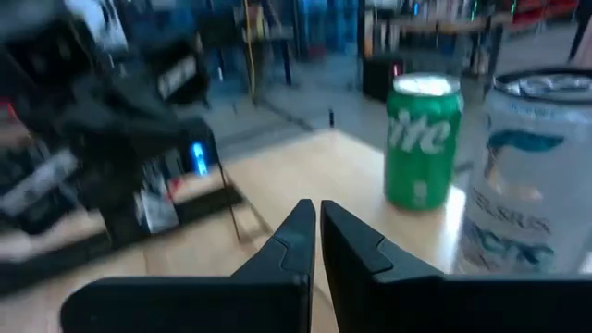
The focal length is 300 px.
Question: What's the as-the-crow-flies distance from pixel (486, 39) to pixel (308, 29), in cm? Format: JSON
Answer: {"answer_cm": 262}

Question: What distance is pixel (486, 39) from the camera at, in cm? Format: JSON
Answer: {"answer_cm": 291}

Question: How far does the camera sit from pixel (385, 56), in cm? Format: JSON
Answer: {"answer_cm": 317}

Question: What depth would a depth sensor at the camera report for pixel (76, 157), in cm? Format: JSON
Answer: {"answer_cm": 20}

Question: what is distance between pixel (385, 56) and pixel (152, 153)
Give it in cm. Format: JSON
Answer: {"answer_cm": 335}

